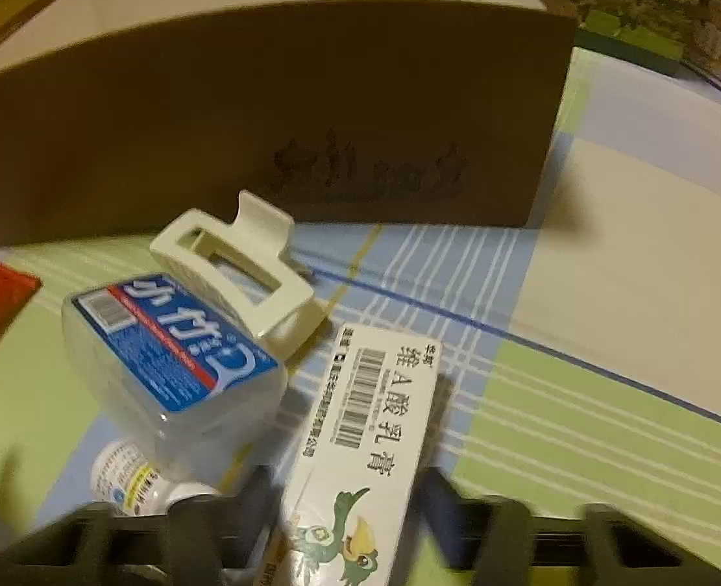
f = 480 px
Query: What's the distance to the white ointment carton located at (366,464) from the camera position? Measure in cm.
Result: 14.2 cm or so.
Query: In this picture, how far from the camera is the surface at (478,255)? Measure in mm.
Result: It's roughly 224 mm from the lens.
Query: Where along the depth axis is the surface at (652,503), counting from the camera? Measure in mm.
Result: About 149 mm from the camera.
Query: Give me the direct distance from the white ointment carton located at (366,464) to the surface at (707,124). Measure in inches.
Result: 15.1 in or so.
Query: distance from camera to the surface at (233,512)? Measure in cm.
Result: 9.0 cm or so.
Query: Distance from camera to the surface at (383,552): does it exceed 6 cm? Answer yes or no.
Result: yes
